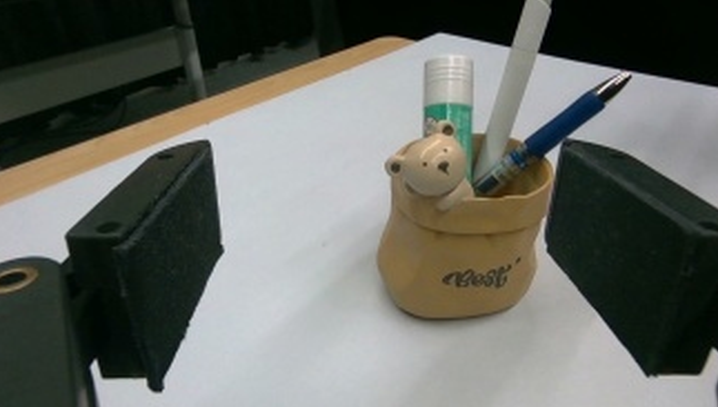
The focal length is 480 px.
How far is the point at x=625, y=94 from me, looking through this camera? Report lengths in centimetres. 50.4 cm
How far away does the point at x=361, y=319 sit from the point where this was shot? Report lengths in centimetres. 26.2 cm
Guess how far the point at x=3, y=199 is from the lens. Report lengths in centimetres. 39.3 cm
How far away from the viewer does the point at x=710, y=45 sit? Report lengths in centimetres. 79.8 cm
